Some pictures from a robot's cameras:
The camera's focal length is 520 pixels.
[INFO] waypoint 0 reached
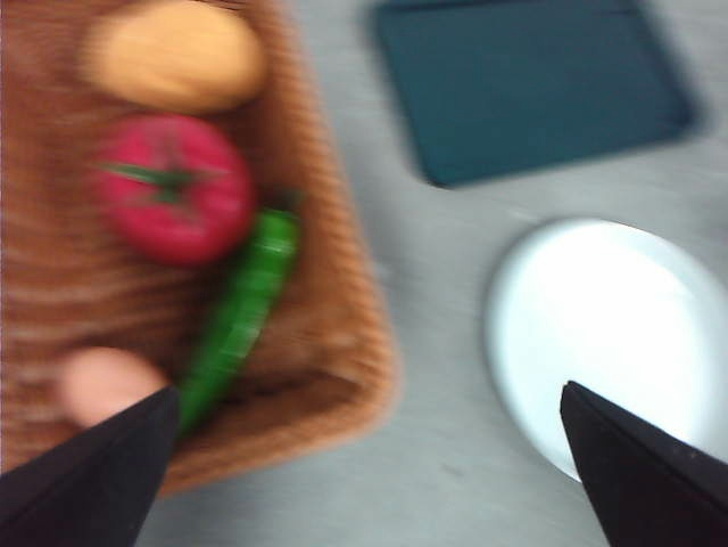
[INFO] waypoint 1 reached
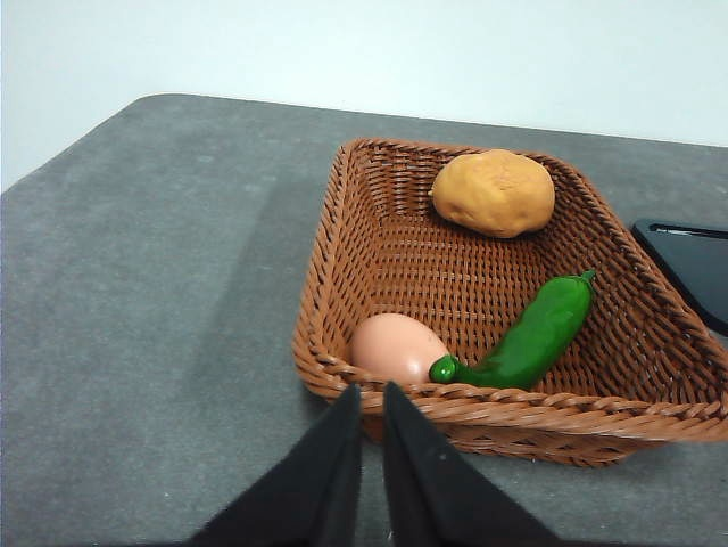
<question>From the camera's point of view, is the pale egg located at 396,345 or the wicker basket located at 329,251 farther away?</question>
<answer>wicker basket</answer>
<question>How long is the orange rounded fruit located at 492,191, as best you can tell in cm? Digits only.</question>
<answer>9.1</answer>
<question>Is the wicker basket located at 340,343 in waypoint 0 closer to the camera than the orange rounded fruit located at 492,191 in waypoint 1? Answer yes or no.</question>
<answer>Yes</answer>
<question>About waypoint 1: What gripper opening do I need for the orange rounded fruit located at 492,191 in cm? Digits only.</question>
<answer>6.5</answer>
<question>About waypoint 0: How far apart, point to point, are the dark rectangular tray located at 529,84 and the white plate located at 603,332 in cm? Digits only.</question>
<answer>20.7</answer>
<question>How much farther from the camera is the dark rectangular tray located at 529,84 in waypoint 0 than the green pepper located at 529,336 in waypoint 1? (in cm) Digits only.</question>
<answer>14.8</answer>
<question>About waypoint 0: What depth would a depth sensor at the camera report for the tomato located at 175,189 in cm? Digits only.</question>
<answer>27.4</answer>
